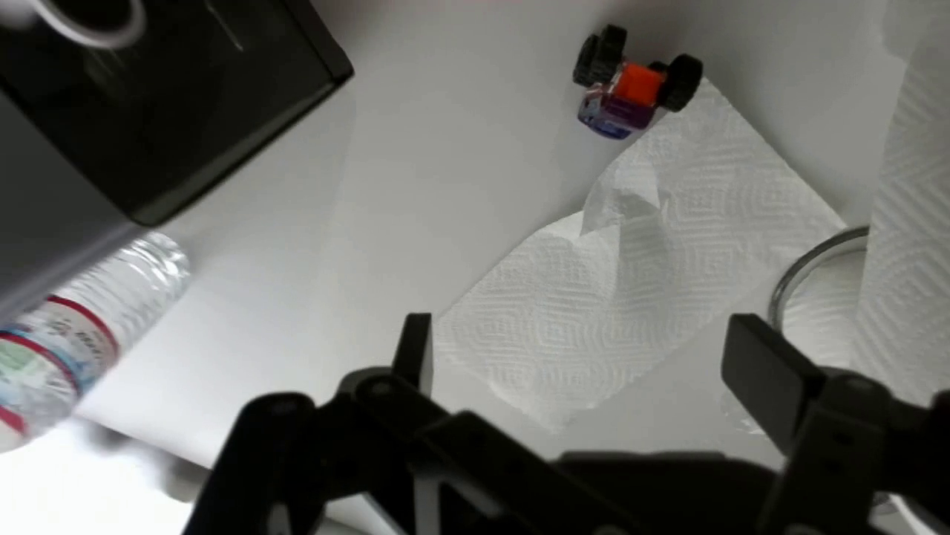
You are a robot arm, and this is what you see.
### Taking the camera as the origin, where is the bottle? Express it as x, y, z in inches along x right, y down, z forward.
(-9.4, 1.7, 12.4)

